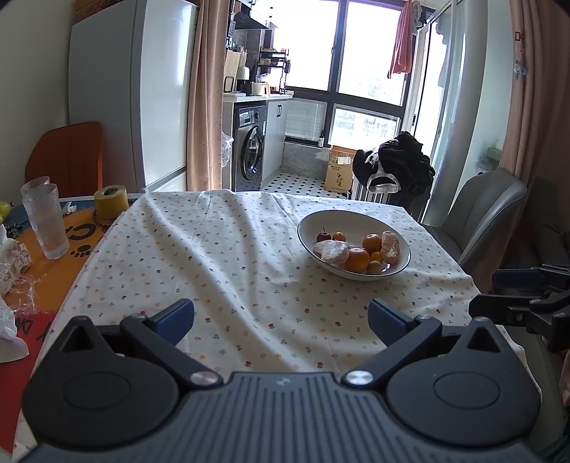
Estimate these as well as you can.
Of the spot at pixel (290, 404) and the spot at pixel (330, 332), the spot at pixel (290, 404) is higher.
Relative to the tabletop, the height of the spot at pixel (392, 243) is 39 millimeters.
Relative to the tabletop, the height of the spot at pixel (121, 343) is 192 millimeters.
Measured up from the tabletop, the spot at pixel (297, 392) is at 213 millimeters.
